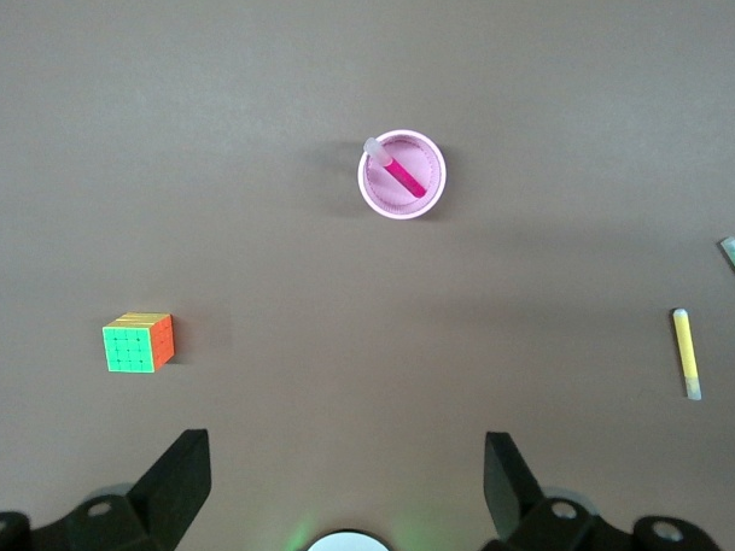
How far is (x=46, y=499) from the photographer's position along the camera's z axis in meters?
0.702

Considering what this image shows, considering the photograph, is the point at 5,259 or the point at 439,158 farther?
the point at 5,259

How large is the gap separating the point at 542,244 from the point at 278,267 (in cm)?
33.5

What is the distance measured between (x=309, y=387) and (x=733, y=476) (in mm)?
609

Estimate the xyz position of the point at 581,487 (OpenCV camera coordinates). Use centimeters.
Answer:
(30.7, 30.5, 65.5)

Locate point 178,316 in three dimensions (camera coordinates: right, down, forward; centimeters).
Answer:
(-25.2, 5.5, 62.5)

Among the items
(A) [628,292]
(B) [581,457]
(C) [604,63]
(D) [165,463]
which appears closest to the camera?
(D) [165,463]

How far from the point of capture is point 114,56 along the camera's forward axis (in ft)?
1.818

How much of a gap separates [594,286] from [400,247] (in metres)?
0.253

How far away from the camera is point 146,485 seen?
0.117 m

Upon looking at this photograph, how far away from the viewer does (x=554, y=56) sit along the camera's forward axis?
0.529 metres

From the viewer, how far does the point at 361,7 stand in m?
0.528

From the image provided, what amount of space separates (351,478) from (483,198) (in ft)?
1.419

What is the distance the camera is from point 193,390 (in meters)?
0.650

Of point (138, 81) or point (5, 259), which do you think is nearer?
point (138, 81)

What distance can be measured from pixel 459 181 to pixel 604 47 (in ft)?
0.711

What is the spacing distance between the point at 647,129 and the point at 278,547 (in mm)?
768

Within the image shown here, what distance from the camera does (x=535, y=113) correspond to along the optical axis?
545 millimetres

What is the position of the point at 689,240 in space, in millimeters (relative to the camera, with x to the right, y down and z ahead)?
(400, -43, 569)

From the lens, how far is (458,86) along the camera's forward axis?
1.777 feet

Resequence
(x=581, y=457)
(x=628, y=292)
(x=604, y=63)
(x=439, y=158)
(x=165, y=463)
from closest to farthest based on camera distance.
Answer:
1. (x=165, y=463)
2. (x=439, y=158)
3. (x=604, y=63)
4. (x=628, y=292)
5. (x=581, y=457)

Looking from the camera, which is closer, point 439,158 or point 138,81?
point 439,158

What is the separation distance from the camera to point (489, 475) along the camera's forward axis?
14.2 cm
